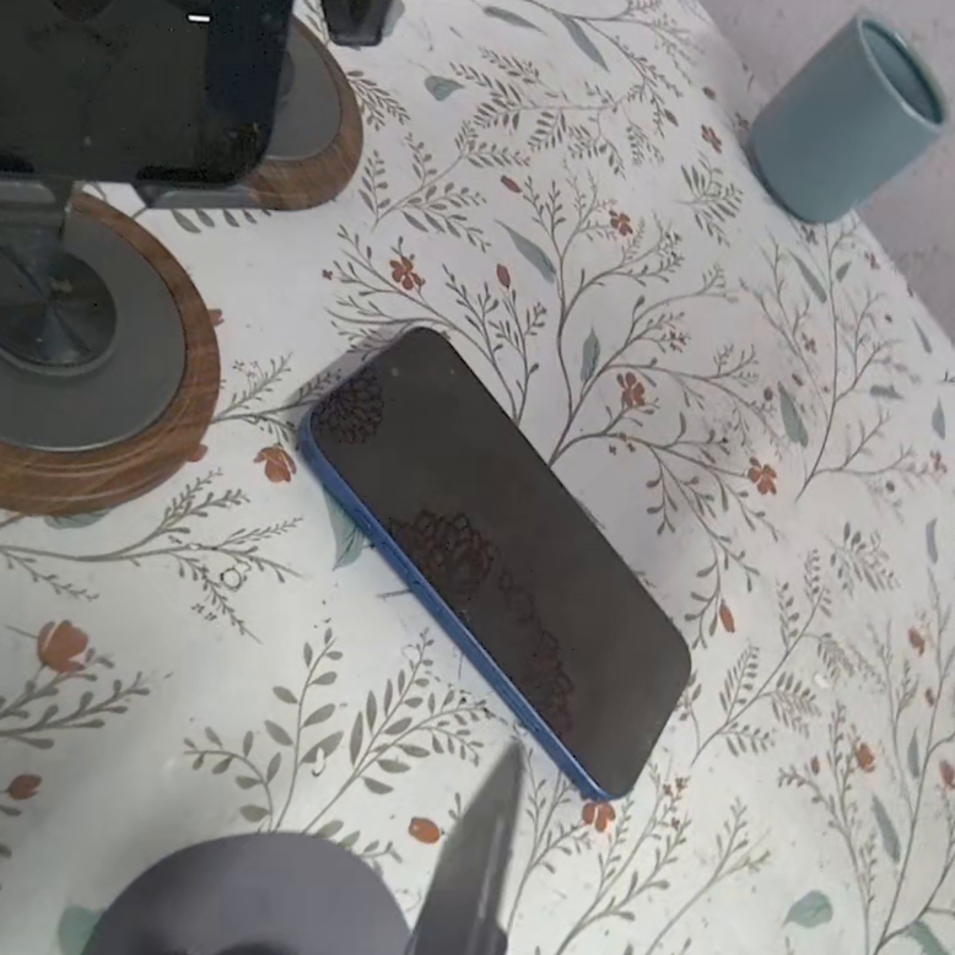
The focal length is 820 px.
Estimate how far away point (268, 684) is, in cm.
21.4
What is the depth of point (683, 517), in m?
0.326
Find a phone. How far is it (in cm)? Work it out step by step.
Position in the image: (415, 448)
Endpoints: (355, 374), (654, 746)
Apparent size = sqrt((654 - 355)^2 + (746 - 374)^2) = 477 px
Physical size ≈ 14.5 cm
Depth = focal length * physical size / apparent size = 820 * 14.5 / 477 = 24.9 cm
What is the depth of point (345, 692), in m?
0.224
